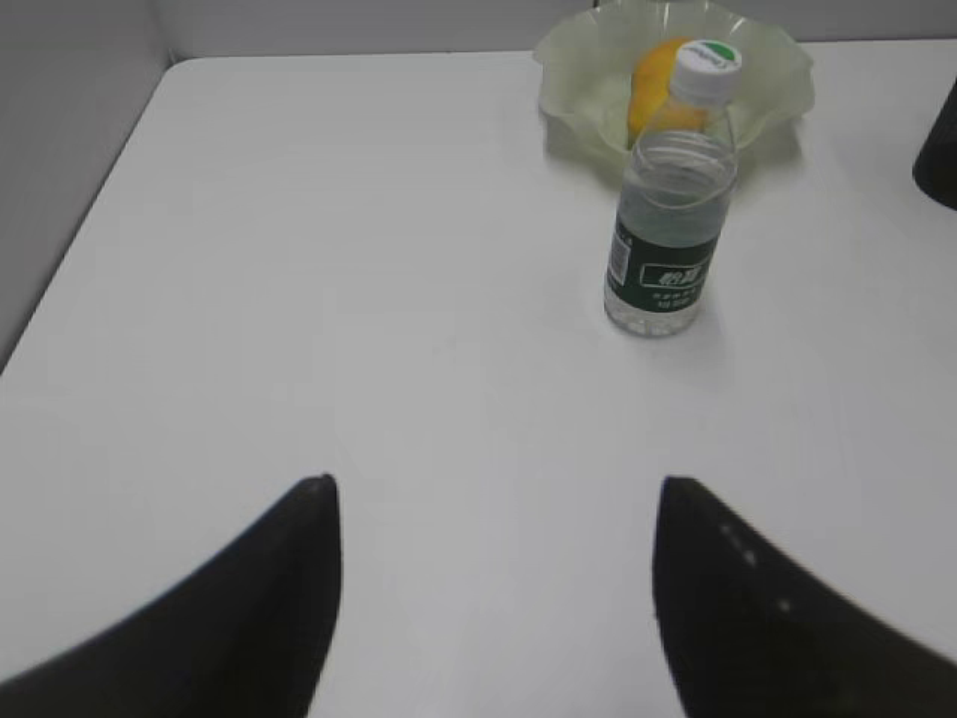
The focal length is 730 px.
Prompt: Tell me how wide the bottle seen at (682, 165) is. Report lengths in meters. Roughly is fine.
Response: 0.05 meters

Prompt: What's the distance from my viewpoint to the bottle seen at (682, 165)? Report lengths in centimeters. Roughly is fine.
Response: 36 centimeters

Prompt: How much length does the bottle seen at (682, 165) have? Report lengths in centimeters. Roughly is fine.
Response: 17 centimeters

